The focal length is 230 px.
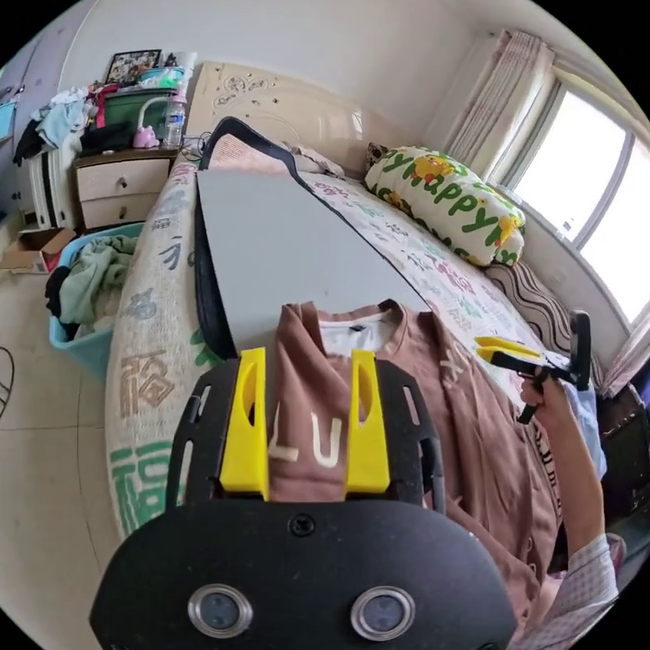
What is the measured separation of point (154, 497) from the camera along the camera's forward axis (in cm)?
13.9

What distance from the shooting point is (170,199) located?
0.53 metres

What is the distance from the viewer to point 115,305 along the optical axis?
1.566 feet

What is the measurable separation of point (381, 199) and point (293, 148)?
661 mm

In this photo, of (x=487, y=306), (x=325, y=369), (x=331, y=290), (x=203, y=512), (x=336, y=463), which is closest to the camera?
(x=203, y=512)

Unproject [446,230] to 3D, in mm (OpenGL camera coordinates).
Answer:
(721, 568, -1217)

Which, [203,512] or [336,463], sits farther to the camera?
[336,463]

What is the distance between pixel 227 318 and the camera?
29.3 centimetres

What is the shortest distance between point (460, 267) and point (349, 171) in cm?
123.4

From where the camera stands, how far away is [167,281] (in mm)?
328

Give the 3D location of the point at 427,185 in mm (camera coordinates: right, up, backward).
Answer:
(632, 855, -1208)

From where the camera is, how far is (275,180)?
2.958 ft

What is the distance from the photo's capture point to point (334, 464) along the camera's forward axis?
7.87 inches

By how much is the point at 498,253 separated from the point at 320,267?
1.26 metres

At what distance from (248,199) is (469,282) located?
0.93 meters

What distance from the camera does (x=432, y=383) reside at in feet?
1.14

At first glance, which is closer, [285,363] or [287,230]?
[285,363]

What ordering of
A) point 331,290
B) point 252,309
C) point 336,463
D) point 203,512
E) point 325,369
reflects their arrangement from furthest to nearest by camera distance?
1. point 331,290
2. point 252,309
3. point 325,369
4. point 336,463
5. point 203,512

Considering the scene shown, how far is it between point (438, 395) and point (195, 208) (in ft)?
2.28

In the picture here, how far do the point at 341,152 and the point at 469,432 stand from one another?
1977mm

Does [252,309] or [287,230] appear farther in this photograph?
[287,230]

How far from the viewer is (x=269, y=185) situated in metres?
0.81

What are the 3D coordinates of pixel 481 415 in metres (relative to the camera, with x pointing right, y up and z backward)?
(0.278, -0.152, -0.334)
